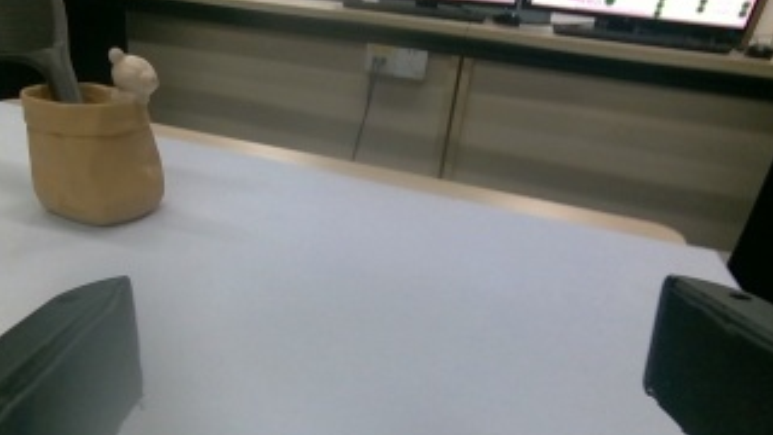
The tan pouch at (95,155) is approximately 8 centimeters in width.
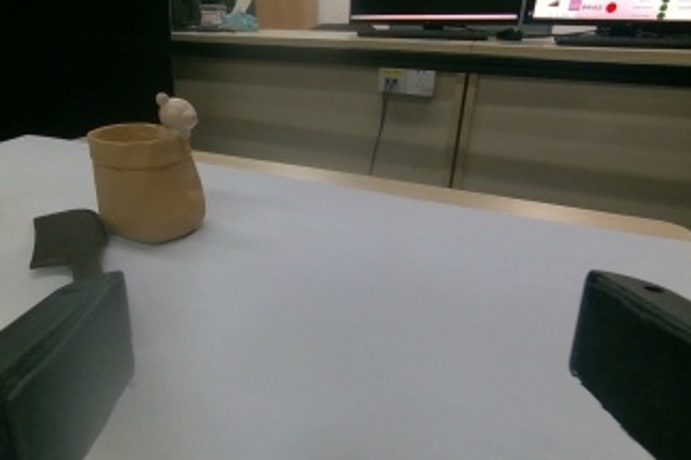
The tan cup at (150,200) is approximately 7 centimeters in width.
